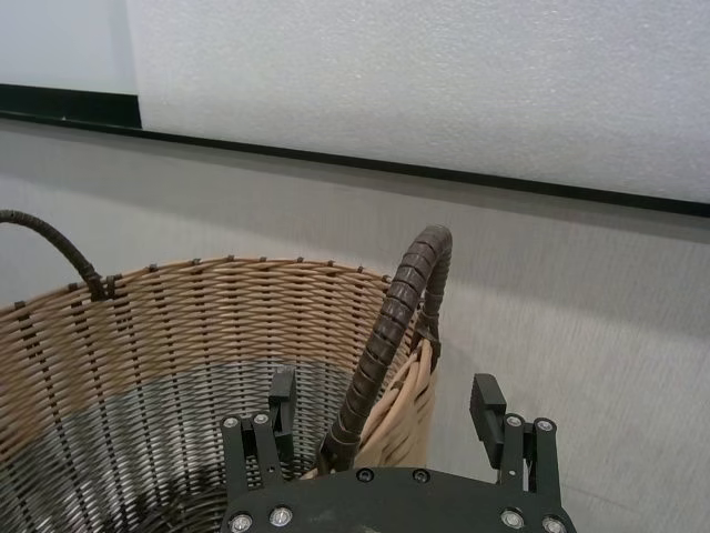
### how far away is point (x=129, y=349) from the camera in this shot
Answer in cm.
42.7 centimeters

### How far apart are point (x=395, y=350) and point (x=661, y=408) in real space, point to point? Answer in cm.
43.5 centimeters

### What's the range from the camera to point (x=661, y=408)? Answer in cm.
44.7 centimeters

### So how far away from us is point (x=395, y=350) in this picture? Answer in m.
0.156 meters

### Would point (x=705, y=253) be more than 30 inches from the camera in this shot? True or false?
false

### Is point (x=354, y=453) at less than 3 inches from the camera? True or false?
false

